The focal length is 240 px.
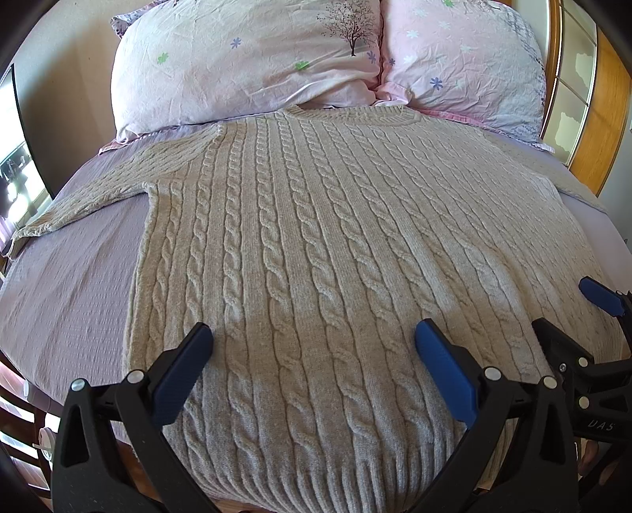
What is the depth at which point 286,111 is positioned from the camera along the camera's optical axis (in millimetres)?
306

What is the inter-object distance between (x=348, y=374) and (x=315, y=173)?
16.2 cm

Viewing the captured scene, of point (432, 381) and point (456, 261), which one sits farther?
point (456, 261)

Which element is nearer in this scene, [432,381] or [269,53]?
[432,381]

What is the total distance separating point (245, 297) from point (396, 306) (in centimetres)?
7.9

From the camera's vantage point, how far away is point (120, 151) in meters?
0.314

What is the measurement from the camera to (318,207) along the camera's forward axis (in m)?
0.169

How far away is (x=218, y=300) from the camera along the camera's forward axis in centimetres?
12.4

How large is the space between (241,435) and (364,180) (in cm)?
19.3

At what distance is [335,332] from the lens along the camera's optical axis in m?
0.112

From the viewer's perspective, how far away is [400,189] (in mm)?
184

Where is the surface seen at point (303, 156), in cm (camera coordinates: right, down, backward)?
(-1.3, -9.8, -21.8)

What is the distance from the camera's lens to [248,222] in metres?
0.161

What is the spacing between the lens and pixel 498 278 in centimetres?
12.4

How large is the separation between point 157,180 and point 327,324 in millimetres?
221

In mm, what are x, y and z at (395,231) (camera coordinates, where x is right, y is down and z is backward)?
(52, -19, -153)

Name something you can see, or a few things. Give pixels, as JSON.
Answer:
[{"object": "beige cable-knit sweater", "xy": [316, 245]}]
